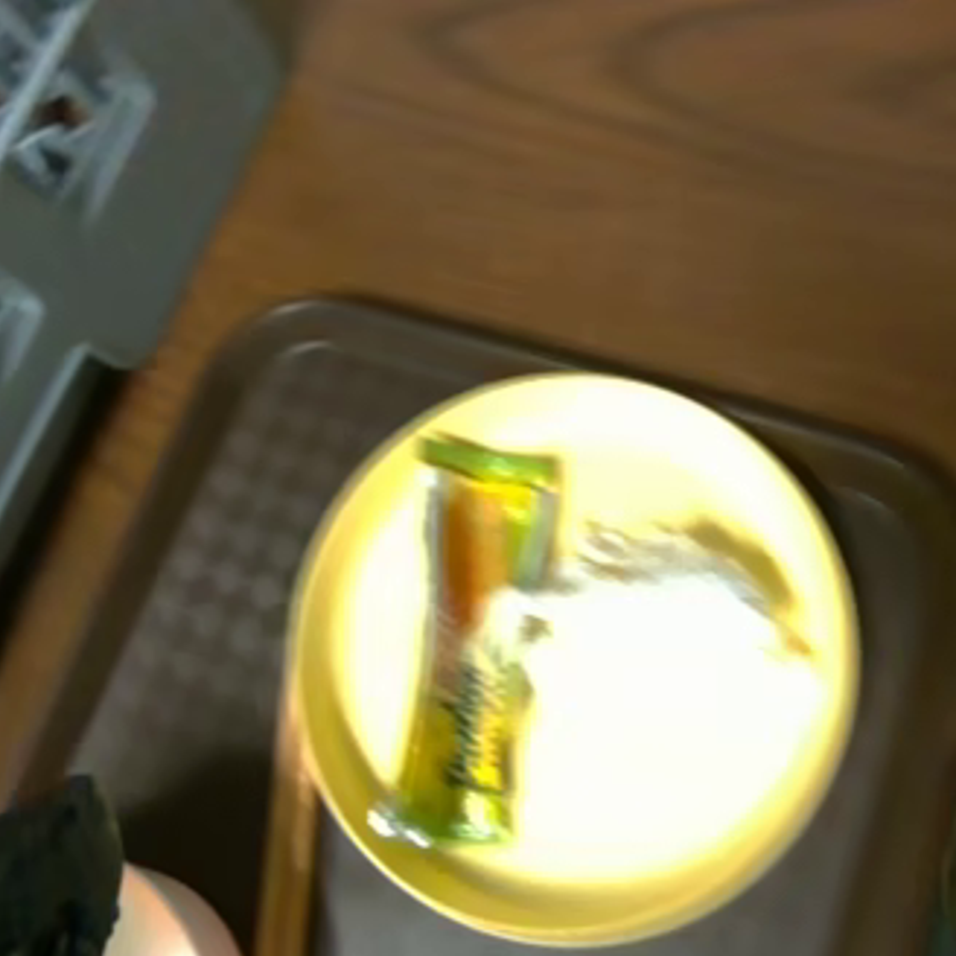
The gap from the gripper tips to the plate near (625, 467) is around 24 cm.
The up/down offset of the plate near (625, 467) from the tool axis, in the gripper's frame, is 5 cm down.
